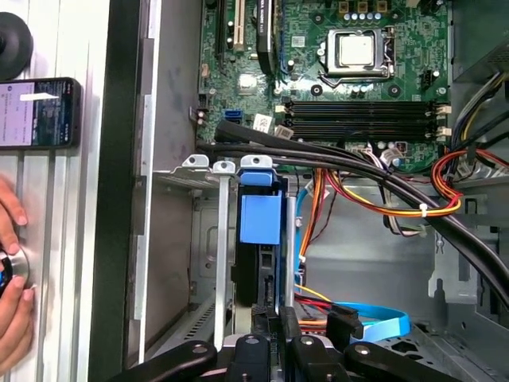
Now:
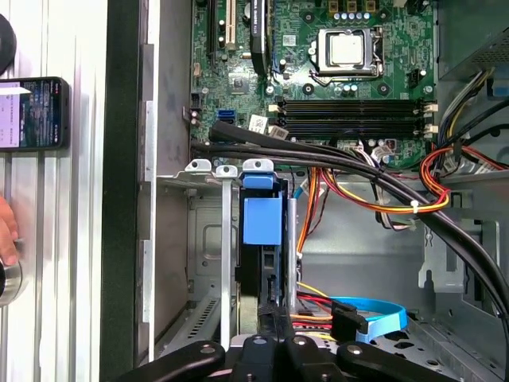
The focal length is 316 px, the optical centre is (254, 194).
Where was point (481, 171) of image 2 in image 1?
[497, 175]
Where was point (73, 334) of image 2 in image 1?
[76, 332]
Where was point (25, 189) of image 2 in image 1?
[35, 187]
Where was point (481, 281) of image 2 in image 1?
[496, 292]
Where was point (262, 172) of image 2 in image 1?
[261, 168]
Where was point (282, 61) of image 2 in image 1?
[290, 62]
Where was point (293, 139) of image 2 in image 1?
[300, 140]
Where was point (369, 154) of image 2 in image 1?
[378, 157]
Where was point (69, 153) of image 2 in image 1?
[79, 152]
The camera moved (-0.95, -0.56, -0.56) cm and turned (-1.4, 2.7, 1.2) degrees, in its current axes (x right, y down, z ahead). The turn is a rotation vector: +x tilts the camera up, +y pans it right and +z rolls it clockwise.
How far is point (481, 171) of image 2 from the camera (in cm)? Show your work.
Match in image 1: (497, 175)
Lens distortion: small
Without the rotation = (497, 175) rotated by (1.4, -2.7, -1.2) degrees = (474, 163)
Disparity in y = 163 − 171 = -8 px, too small to triangulate
Depth ≈ 27.0 cm
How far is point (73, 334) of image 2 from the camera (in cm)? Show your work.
Match in image 1: (76, 332)
Lens distortion: small
Without the rotation = (76, 332) rotated by (1.4, -2.7, -1.2) degrees = (61, 331)
Disparity in x = 61 − 73 = -12 px
Pixels from centre = 61 − 254 = -193 px
Depth = (focal length × move right − pixels from centre × move ahead) / disparity = (316 × (-0.95) − (-193) × (-0.56)) / (-12) = (-300.2 − 108.08) / (-12) = -408.28 / (-12) = 34.0 cm
